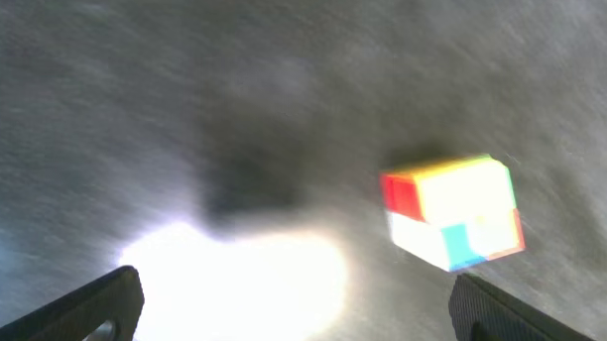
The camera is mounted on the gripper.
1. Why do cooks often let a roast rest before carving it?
Resting helps the meat hold on to its juices when it is cut.
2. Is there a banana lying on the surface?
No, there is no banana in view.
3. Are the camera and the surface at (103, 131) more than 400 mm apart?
Nope.
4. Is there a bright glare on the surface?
Yes, a strong one.
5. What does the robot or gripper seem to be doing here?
It seems to be approaching a small colorful block, perhaps to pick it up.
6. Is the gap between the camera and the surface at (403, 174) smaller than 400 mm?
Yep.
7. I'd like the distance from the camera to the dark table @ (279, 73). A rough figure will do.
About 209 mm.
